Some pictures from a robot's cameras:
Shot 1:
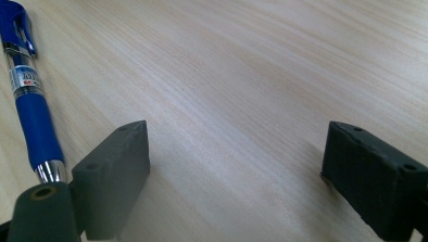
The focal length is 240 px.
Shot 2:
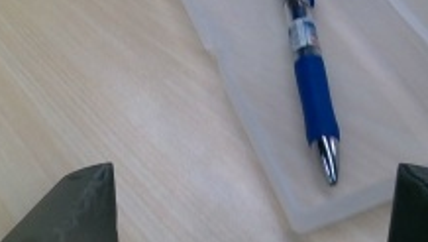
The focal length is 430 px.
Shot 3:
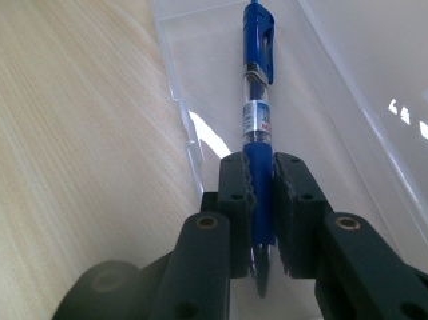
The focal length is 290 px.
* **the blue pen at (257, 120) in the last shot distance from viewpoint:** 10.5 centimeters
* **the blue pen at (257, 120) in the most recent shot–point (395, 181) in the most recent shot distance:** 6.8 centimeters
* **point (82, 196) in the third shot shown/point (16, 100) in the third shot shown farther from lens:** point (16, 100) in the third shot shown
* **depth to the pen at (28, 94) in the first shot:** 11.4 centimeters
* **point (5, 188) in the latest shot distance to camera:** 13.5 centimeters
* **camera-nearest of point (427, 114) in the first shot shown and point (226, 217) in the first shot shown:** point (226, 217) in the first shot shown
